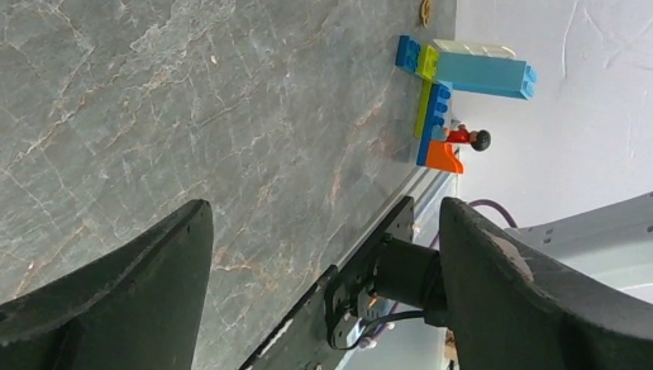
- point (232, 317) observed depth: 384 mm
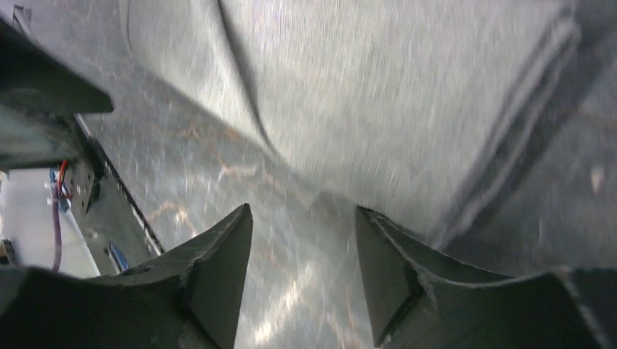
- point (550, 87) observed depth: 107 mm
